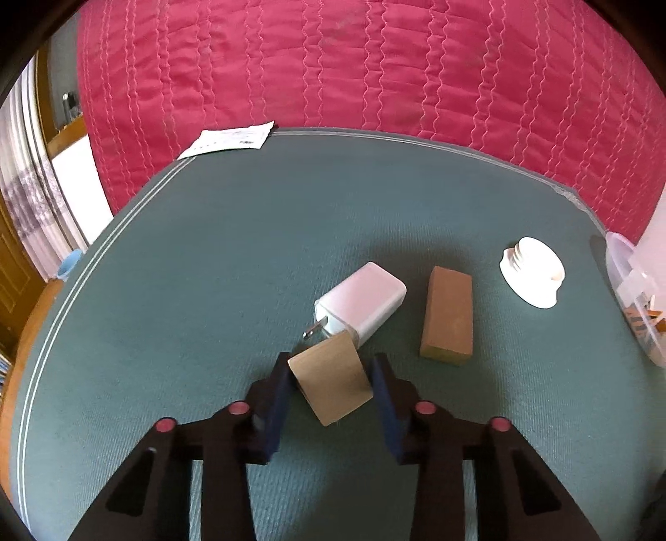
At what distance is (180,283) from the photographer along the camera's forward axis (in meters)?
0.162

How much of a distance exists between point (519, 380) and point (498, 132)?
1.478 feet

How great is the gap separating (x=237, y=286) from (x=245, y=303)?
16 mm

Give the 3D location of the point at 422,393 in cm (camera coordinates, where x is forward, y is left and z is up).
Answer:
(12.0, -4.5, -5.2)

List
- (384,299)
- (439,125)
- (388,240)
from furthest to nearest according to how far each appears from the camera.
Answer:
1. (439,125)
2. (388,240)
3. (384,299)

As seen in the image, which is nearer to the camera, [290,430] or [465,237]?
[290,430]

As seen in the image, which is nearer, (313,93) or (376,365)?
(376,365)

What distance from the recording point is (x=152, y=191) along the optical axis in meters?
0.256

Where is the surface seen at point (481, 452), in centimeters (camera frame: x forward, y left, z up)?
(6.0, -4.7, -5.1)

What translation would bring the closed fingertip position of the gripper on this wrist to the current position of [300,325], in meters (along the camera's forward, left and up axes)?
(0.015, 0.019, 0.016)

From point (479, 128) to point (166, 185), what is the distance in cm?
51.3

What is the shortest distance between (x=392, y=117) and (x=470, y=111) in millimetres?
144

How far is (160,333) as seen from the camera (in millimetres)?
136

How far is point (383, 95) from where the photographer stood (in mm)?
328

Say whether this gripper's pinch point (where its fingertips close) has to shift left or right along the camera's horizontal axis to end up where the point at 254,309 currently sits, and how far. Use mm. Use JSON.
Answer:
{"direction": "left", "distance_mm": 49}

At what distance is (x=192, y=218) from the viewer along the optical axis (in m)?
0.212

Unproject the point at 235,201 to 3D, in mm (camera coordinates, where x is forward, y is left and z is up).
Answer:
(227, 97, 88)

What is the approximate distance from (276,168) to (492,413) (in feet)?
1.011

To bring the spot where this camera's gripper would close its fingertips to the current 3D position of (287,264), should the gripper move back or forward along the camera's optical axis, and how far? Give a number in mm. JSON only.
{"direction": "forward", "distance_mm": 44}

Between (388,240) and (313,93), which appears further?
(313,93)

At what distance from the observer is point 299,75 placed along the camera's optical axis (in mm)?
309

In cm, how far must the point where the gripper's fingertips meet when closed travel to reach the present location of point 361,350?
1.6

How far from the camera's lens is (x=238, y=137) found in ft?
1.103

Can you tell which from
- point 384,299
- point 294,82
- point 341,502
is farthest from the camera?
point 294,82

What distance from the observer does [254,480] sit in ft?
0.298

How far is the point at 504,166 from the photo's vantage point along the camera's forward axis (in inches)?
13.29

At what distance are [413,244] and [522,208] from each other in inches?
7.80
